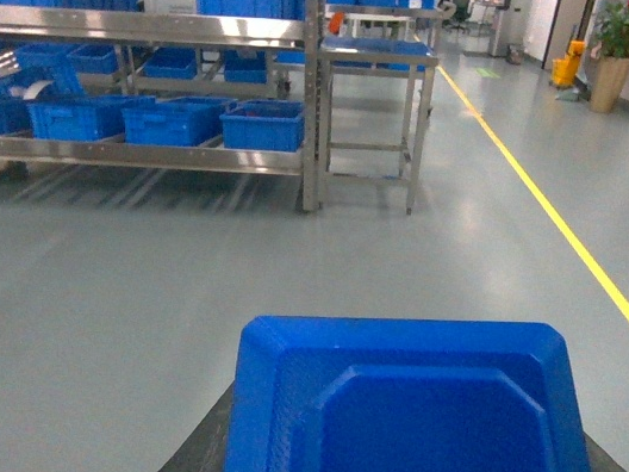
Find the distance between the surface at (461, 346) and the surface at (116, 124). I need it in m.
2.741m
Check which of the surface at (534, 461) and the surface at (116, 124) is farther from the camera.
the surface at (116, 124)
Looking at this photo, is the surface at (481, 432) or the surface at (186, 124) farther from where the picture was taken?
the surface at (186, 124)
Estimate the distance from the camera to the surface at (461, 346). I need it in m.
0.065m
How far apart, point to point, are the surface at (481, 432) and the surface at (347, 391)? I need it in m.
0.018m
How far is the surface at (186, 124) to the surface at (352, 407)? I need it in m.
2.364m
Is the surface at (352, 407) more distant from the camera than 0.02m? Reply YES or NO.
YES
